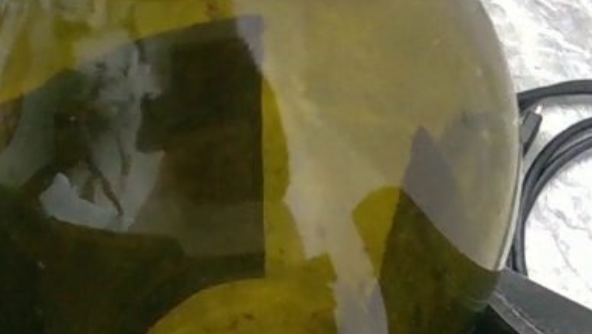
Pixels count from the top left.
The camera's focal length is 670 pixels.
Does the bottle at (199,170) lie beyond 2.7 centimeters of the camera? yep
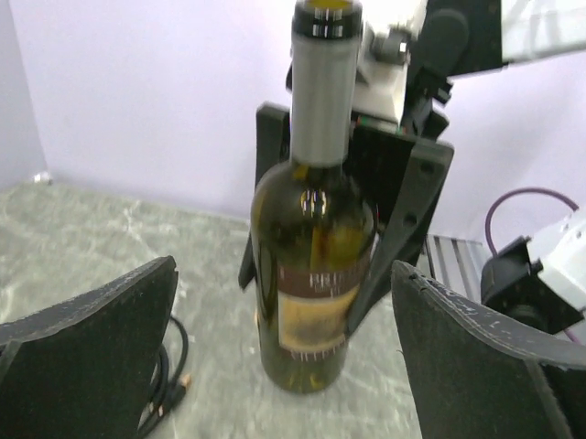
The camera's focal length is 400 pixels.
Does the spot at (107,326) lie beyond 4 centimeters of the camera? yep
